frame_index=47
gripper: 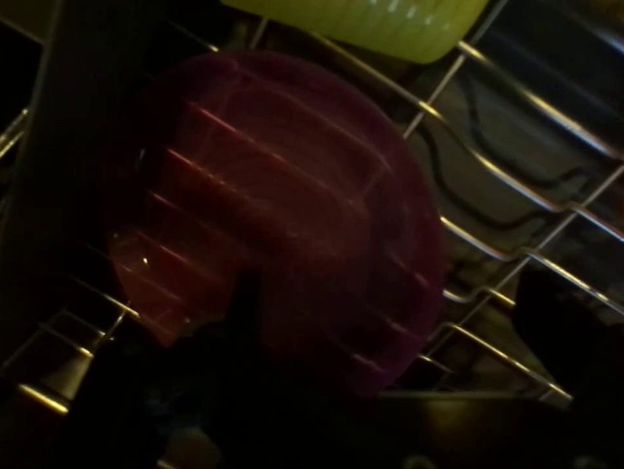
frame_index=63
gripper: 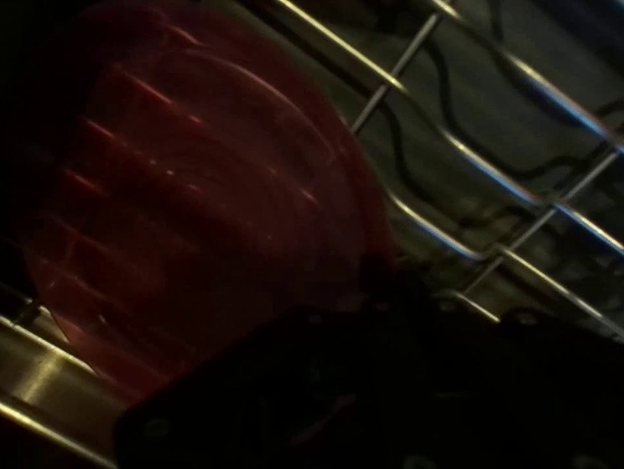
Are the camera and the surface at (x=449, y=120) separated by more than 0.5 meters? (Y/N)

N

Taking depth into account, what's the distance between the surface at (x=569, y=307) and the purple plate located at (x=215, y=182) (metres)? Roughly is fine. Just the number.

0.19

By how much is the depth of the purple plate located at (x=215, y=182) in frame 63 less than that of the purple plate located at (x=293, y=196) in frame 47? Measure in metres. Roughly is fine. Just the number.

0.04

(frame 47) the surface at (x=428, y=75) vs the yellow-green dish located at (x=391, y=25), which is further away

surface at (x=428, y=75)

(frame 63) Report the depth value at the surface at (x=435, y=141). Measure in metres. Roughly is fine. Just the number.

0.22

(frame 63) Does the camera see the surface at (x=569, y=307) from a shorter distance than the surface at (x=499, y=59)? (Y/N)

N

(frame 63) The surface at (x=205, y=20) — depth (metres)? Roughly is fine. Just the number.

0.19

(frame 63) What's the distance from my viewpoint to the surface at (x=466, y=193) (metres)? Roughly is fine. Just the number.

0.23

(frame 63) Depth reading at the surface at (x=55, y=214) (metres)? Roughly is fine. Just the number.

0.23

